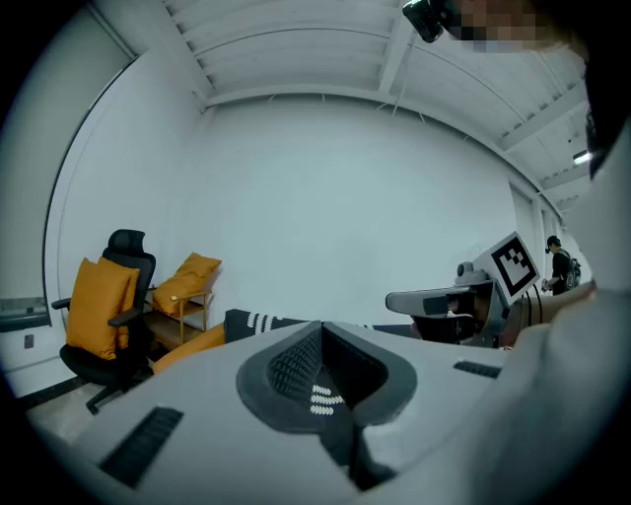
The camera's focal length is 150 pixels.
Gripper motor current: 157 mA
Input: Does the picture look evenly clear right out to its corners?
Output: No, the wide-angle view is strongly curved and fades to black at the corners.
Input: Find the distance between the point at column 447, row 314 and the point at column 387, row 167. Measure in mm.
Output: 1326 millimeters.
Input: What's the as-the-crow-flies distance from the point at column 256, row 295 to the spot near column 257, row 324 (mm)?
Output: 202 millimeters.
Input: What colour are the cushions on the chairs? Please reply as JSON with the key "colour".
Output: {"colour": "orange"}
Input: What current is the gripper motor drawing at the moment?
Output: 157 mA
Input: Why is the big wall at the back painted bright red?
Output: It isn't red; it's a pale, whitish wall.
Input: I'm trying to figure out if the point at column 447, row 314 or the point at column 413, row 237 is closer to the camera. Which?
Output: The point at column 447, row 314.
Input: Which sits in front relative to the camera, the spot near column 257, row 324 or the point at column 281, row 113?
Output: The spot near column 257, row 324.
